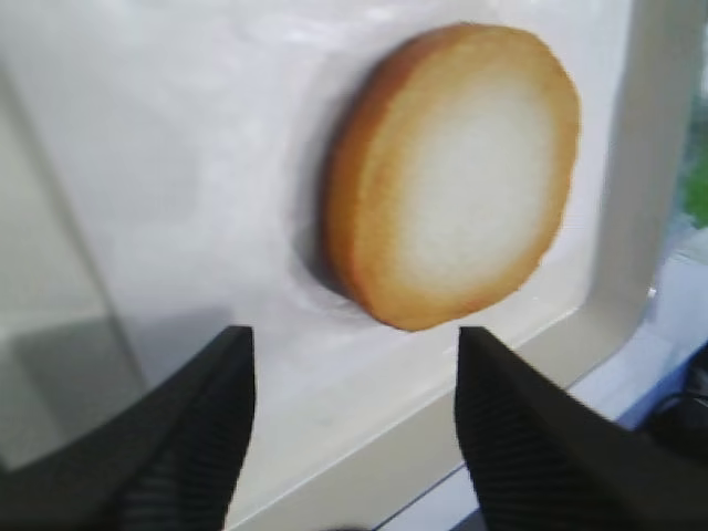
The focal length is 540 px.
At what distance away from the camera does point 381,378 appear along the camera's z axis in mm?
203

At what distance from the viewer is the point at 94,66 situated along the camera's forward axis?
0.11m

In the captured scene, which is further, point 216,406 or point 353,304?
point 353,304

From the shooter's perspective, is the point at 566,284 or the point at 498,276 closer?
the point at 498,276

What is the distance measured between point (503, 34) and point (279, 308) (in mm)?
100

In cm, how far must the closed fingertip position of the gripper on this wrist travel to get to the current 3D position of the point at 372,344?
7.1

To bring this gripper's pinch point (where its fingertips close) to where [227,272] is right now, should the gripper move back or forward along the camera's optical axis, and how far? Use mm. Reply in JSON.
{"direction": "forward", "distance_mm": 25}

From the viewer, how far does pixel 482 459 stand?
4.02 inches

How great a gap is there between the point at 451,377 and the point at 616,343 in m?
0.09

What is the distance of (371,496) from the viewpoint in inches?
8.07

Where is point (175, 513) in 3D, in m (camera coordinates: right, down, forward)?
(-0.023, 0.035, 0.071)

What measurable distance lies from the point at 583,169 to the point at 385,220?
117 mm

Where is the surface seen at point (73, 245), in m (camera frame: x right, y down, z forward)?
(-0.062, 0.001, 0.120)

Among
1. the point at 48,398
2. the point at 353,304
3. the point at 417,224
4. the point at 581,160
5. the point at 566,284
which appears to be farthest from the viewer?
the point at 566,284

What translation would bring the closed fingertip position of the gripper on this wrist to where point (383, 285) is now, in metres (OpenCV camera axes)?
(0.007, -0.015, 0.037)

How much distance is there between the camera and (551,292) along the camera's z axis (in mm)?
250

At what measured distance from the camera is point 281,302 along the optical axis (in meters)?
0.16

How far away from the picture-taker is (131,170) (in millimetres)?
121

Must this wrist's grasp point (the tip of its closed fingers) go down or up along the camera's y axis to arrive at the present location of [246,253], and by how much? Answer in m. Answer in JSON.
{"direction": "up", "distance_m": 0.024}

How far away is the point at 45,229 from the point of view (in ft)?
0.38

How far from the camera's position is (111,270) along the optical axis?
12.8cm

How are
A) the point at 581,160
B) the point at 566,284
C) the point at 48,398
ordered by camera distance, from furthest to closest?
the point at 566,284 → the point at 581,160 → the point at 48,398

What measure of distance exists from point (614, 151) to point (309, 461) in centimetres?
17.7

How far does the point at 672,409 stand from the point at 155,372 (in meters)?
0.49

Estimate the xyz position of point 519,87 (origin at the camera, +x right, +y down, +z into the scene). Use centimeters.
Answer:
(4.8, -4.4, 15.9)

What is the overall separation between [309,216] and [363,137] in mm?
29

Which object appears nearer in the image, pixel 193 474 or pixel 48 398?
pixel 193 474
